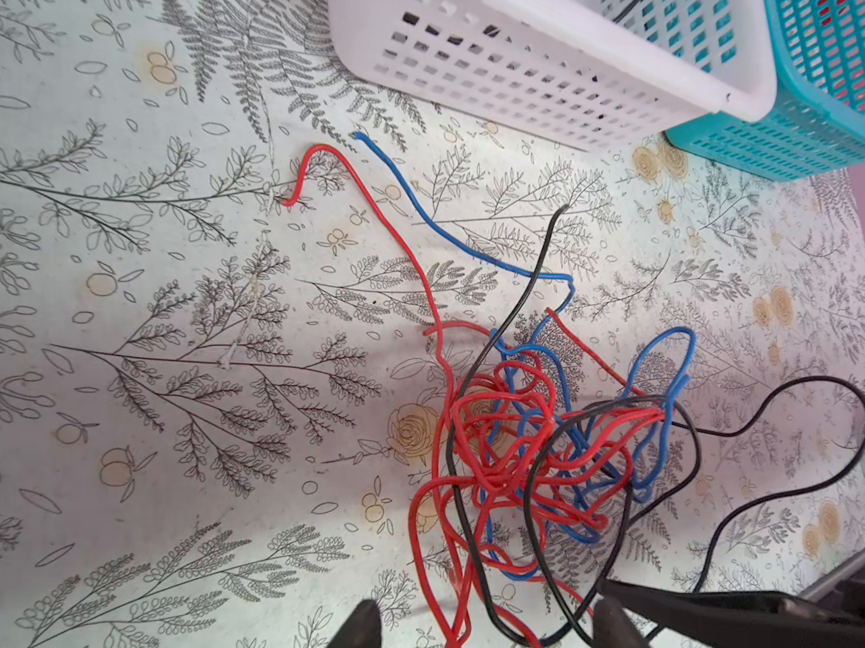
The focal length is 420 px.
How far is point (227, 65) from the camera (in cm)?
20.0
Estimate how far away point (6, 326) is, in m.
0.152
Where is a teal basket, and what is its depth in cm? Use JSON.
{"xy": [843, 118], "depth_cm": 29.1}
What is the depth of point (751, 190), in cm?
42.7
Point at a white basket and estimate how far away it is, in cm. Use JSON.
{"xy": [505, 50], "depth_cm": 19.1}
